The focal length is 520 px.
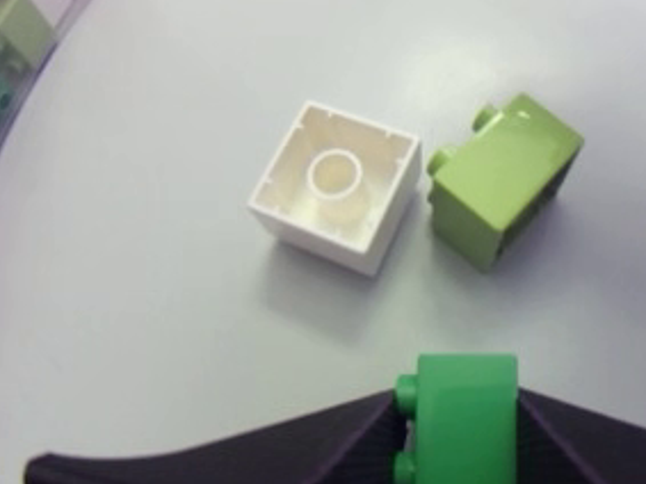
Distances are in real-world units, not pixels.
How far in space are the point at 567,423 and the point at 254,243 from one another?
0.323ft

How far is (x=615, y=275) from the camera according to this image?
12.1 cm

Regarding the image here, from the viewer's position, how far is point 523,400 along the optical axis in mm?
86

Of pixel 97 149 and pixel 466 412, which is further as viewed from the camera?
pixel 97 149

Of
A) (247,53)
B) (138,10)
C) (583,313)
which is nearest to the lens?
(583,313)

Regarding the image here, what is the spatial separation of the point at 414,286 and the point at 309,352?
0.106 ft

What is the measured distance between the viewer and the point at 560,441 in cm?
6.0

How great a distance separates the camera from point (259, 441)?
0.067 meters

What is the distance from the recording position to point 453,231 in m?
0.122

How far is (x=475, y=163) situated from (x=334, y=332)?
5.6cm

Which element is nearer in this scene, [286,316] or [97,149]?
[286,316]

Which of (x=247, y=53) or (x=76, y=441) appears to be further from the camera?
(x=247, y=53)

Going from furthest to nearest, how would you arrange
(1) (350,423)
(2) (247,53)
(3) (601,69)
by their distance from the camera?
(2) (247,53) > (3) (601,69) > (1) (350,423)

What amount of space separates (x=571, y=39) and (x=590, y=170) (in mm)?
51

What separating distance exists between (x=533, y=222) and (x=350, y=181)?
51 mm

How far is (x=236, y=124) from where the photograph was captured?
16.0 cm

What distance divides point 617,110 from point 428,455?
11.8 cm

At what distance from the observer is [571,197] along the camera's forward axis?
0.131 metres

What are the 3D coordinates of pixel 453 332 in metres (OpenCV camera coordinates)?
(0.032, 0.023, 0.126)

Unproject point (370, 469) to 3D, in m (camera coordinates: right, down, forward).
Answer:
(0.006, 0.036, 0.076)

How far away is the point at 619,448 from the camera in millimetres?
53

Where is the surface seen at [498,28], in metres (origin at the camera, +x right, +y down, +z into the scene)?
(0.055, -0.072, 0.155)

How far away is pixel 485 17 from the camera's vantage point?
0.518 ft
